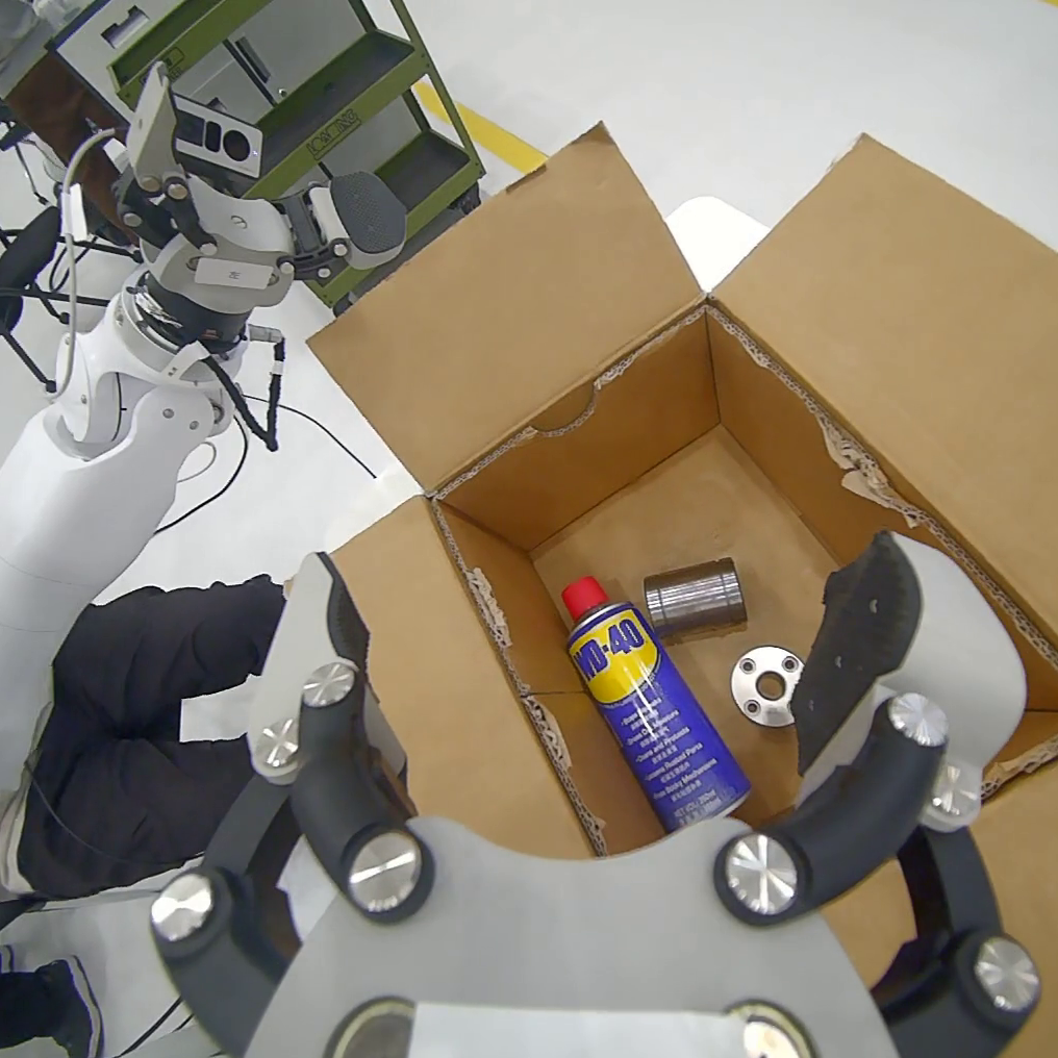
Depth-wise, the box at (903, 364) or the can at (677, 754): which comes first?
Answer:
Looks like the box.
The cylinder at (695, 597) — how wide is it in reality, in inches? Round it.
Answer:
Around 2 in across.
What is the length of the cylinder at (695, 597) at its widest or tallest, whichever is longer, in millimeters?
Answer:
Around 72 mm, longest side.
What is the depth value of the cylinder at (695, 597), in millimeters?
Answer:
The depth is 375 mm.
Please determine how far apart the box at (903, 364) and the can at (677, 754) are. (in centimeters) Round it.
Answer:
Estimated: 27 cm.
